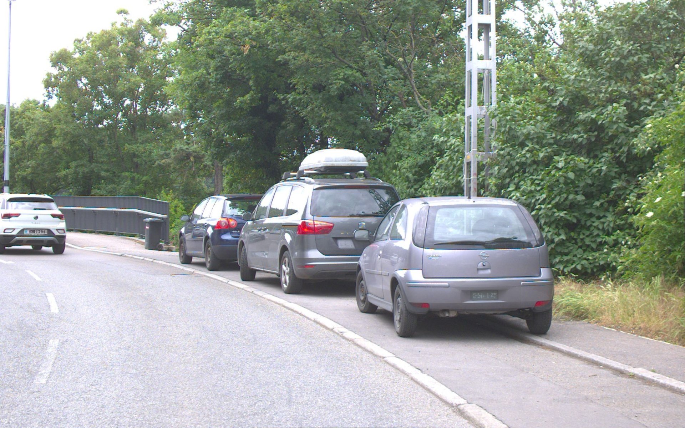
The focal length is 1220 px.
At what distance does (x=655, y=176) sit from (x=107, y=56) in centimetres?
3802

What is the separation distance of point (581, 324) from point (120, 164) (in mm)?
39458

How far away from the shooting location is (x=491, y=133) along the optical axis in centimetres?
1763

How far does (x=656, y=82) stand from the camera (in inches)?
591

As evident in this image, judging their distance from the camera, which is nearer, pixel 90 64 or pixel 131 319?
pixel 131 319

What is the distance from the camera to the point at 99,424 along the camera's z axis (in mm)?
8253

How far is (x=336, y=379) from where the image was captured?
32.6 ft

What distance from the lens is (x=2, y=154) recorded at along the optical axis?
5437 cm

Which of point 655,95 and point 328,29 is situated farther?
point 328,29

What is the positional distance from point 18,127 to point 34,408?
157 feet

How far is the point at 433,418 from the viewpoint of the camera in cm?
832

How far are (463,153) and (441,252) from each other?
5.86 m

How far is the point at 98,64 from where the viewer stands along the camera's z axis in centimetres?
4932

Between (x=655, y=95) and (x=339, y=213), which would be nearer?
(x=655, y=95)

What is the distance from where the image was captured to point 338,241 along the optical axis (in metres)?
17.4

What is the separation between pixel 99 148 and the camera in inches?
2092

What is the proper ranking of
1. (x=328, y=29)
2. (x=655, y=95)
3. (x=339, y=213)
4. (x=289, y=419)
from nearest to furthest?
(x=289, y=419), (x=655, y=95), (x=339, y=213), (x=328, y=29)

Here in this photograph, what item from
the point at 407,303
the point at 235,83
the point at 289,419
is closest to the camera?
the point at 289,419

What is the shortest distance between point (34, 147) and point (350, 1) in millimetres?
38175

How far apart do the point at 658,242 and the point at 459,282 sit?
2.29 metres

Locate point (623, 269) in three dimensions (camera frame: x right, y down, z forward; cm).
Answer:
(346, 72, 1489)

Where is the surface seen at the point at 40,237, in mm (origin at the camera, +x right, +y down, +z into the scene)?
(-7471, 684, 30480)

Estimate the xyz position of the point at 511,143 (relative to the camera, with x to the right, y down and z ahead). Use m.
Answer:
(2.29, -0.87, 16.35)
